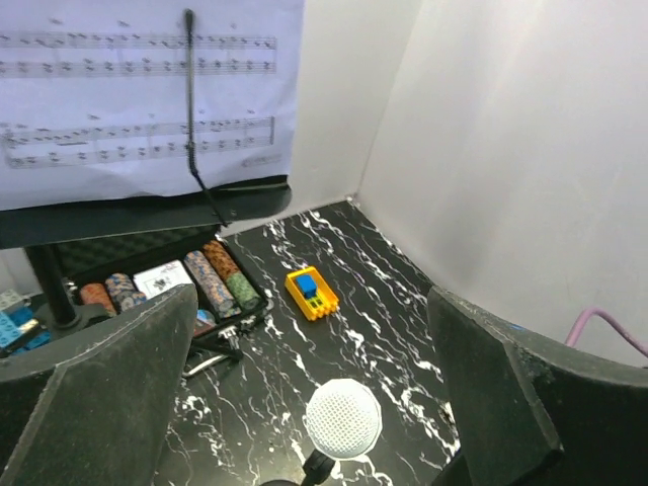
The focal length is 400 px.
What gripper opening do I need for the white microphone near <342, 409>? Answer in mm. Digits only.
46
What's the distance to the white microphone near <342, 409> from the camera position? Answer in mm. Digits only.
240
